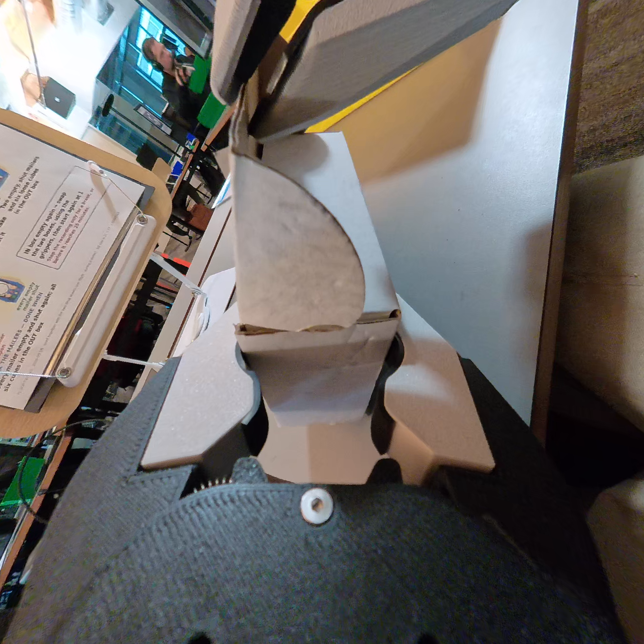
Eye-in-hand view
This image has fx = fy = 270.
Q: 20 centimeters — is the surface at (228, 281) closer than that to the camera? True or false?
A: False.
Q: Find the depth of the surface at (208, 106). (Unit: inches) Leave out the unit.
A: 90.9
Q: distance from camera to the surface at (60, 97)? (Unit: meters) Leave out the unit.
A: 4.974
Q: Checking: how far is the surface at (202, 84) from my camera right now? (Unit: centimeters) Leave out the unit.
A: 231.0
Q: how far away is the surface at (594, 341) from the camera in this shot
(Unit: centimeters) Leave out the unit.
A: 17.5
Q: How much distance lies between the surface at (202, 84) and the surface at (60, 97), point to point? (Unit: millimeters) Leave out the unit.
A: 5086
